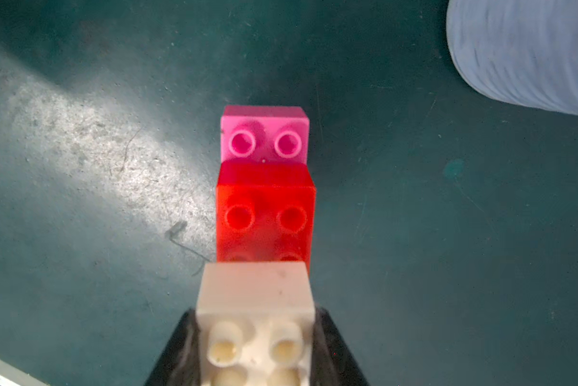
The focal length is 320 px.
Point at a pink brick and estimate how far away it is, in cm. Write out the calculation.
Position in the image: (263, 133)
Edge pixels: (221, 133), (308, 135)
Size in pixels = √((308 - 221)² + (135 - 133)²) = 87 px
Physical size ≈ 3.2 cm
Distance = focal length · physical size / size in pixels = 320 · 3.2 / 87 = 11.8 cm
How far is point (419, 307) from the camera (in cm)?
26.1
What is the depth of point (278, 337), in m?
0.079
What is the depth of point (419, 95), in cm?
21.4
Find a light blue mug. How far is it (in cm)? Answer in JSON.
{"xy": [572, 11], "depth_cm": 12.1}
